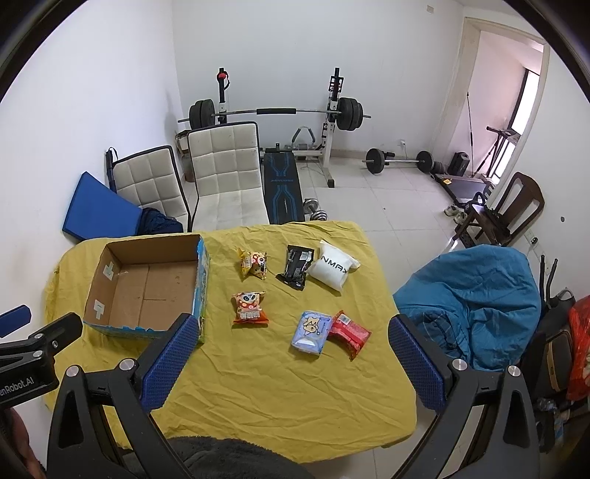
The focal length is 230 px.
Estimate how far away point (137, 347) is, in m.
0.446
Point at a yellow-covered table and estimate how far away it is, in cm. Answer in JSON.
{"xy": [258, 387], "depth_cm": 43.0}
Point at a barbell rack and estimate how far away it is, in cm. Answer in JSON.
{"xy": [276, 111], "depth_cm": 165.0}
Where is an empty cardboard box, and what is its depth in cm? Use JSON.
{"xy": [148, 291], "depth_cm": 54.6}
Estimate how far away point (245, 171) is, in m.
1.242
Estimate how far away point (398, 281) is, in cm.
147.0
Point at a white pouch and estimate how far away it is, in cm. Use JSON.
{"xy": [333, 270], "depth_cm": 57.8}
